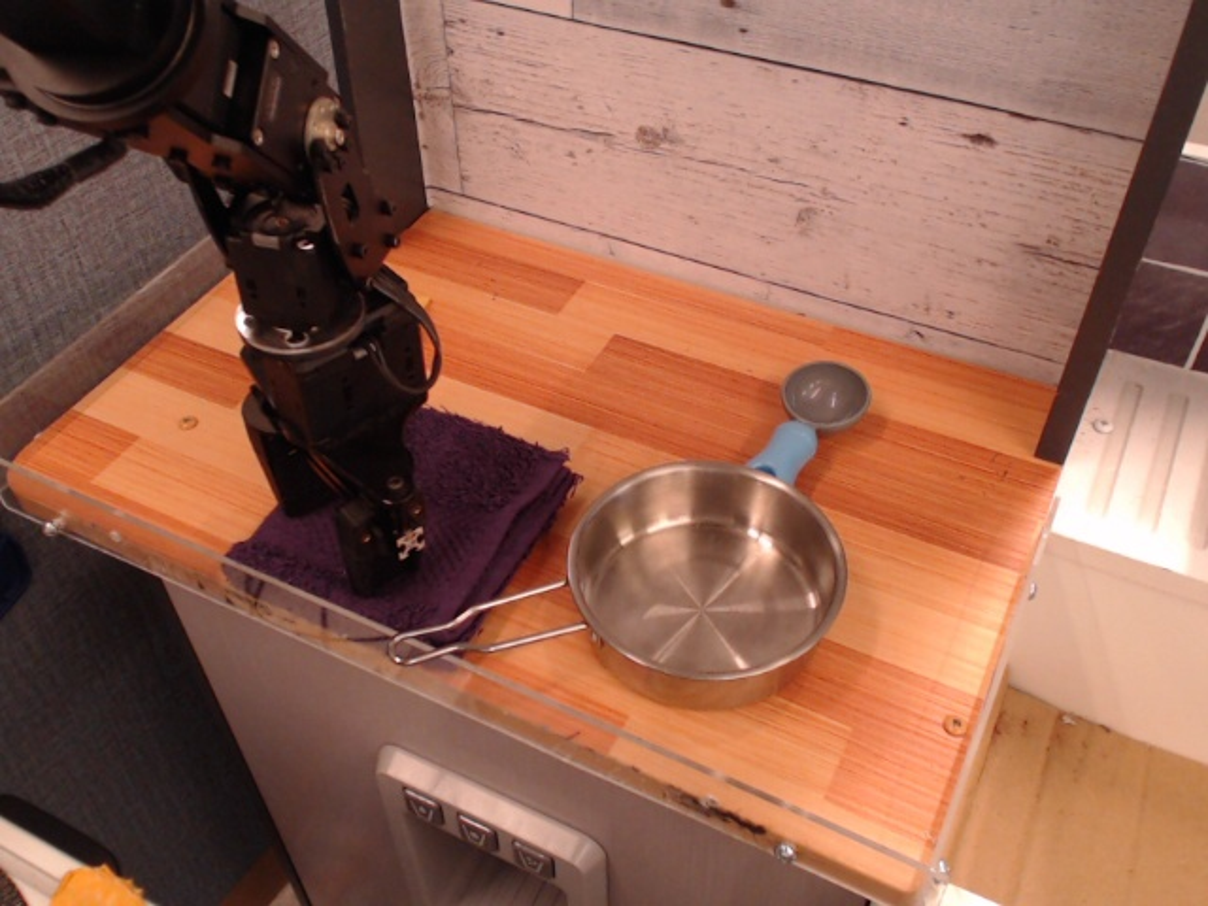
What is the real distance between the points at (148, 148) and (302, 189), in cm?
4.0
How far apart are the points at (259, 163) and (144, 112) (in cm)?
3.1
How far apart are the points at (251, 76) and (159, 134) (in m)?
0.027
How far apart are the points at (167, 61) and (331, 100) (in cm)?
8.0
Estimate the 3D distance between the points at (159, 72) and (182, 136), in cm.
3.9
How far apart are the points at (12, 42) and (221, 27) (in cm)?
4.6
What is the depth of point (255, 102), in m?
0.286
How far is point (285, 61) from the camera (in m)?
0.293
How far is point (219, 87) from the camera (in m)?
0.277
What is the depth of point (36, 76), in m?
0.247
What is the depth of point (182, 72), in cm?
24.6
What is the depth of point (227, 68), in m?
0.278
